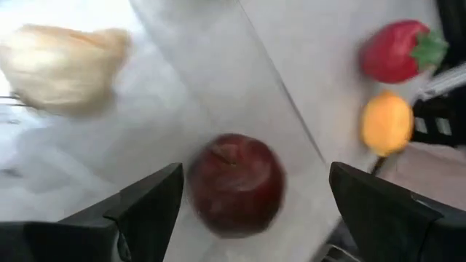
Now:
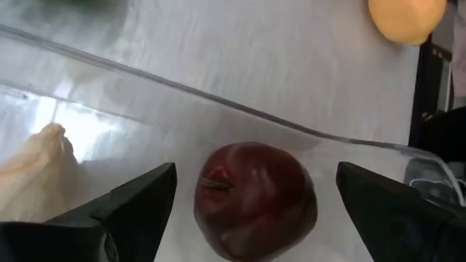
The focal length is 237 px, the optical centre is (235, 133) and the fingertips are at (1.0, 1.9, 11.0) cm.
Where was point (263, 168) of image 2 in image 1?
[266, 163]
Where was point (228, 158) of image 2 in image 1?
[243, 143]
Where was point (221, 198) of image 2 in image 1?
[222, 168]
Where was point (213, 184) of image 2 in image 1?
[221, 154]
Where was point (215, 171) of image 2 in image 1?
[228, 146]
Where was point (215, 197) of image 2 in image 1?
[217, 165]
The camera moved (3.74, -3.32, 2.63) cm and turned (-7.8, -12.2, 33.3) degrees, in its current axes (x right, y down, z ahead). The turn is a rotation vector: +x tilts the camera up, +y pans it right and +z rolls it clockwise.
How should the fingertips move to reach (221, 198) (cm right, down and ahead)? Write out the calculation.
Same point in image 1: (222, 168)
Lens distortion: small
Without the rotation = (222, 168) rotated by (7.8, 12.2, -33.3) degrees = (282, 124)
Disparity in y = 124 − 198 = -74 px
Pixels from centre = 124 − 133 = -9 px
Depth = (focal length × move down − pixels from centre × move ahead) ÷ disparity = (237 × (-3.32) − (-9) × 2.63) ÷ (-74) = (-786.84 − (-23.67)) ÷ (-74) = -763.17 ÷ (-74) = 10.3 cm
Right of the camera = (x − centre x) × depth ÷ focal length = (221 − 235) × 10.3 ÷ 237 = -0.6 cm
Down from the camera = (y − centre y) × depth ÷ focal length = (198 − 133) × 10.3 ÷ 237 = 2.8 cm
Offset = (right, down, depth) − fingertips = (-0.6, 2.8, 10.3) − (1.0, 1.9, 11.0) = (-1.6, 0.9, -0.7) cm
Between the fingers? yes
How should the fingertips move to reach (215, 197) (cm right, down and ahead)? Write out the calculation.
Same point in image 1: (217, 165)
Lens distortion: small
Without the rotation = (217, 165) rotated by (7.8, 12.2, -33.3) degrees = (276, 125)
Disparity in y = 125 − 197 = -72 px
Pixels from centre = 125 − 133 = -8 px
Depth = (focal length × move down − pixels from centre × move ahead) ÷ disparity = (237 × (-3.32) − (-8) × 2.63) ÷ (-72) = (-786.84 − (-21.04)) ÷ (-72) = -765.8 ÷ (-72) = 10.6 cm
Right of the camera = (x − centre x) × depth ÷ focal length = (215 − 235) × 10.6 ÷ 237 = -0.9 cm
Down from the camera = (y − centre y) × depth ÷ focal length = (197 − 133) × 10.6 ÷ 237 = 2.9 cm
Offset = (right, down, depth) − fingertips = (-0.9, 2.9, 10.6) − (1.0, 1.9, 11.0) = (-1.9, 1.0, -0.4) cm
Between the fingers? yes
